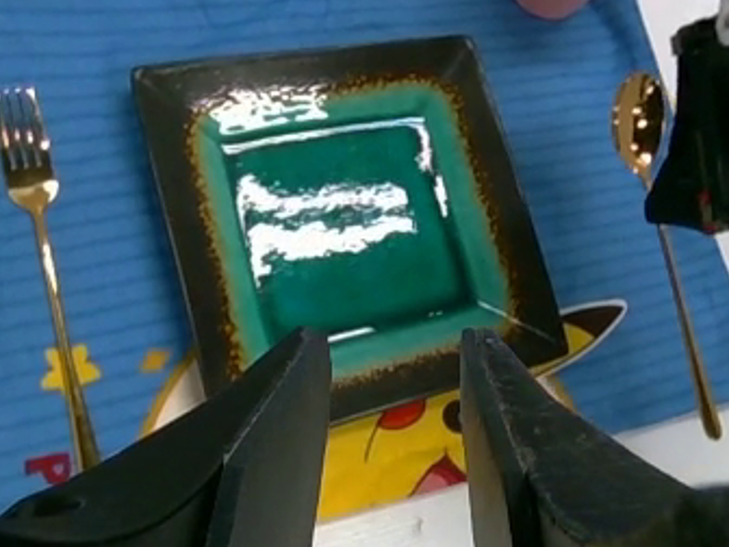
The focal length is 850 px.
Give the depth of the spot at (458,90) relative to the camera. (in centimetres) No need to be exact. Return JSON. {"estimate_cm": 51}
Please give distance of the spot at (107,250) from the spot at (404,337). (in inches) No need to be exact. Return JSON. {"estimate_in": 6}
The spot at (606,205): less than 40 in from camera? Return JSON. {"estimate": true}
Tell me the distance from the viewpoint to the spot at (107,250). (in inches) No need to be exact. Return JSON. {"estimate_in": 18}
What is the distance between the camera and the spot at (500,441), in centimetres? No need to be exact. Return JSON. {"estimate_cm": 9}
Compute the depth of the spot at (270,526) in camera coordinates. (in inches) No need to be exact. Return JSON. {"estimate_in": 4}
